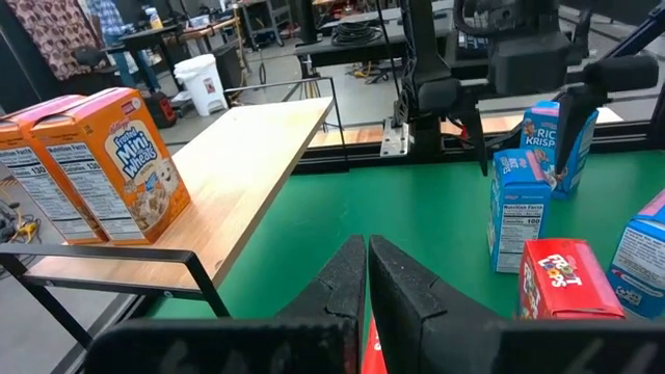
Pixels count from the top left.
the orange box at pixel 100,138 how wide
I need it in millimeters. Roughly 80 mm
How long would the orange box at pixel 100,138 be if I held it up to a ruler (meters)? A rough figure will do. Roughly 0.12 m
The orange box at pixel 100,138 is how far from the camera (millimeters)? Roughly 255 mm
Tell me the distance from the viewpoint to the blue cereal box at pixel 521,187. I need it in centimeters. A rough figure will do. Roughly 32 cm
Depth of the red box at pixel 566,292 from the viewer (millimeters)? Roughly 214 mm
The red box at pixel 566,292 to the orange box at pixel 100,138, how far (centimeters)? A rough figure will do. Roughly 35 cm
